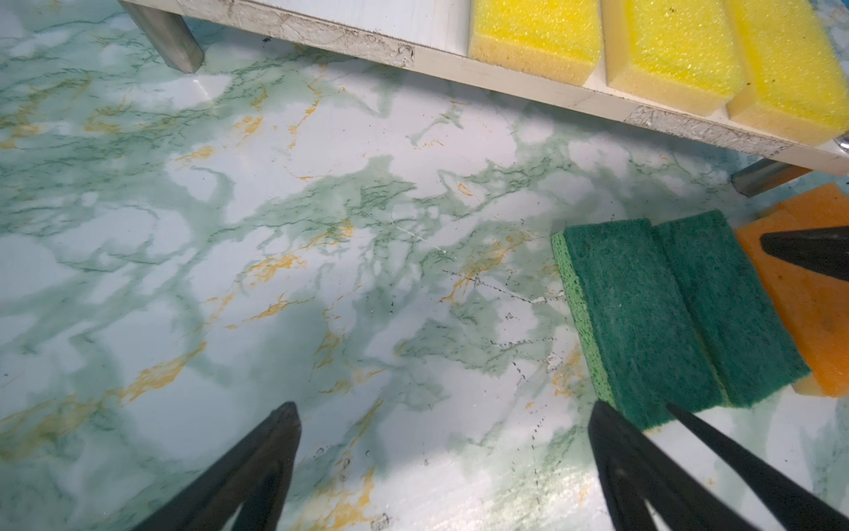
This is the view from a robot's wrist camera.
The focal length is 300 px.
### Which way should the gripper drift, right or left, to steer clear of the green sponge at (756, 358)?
left

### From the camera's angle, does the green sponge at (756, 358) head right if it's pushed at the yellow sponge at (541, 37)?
no

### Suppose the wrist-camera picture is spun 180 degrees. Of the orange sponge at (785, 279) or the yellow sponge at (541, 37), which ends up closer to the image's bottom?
the yellow sponge

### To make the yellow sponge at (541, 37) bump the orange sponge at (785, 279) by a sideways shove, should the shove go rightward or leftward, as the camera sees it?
rightward

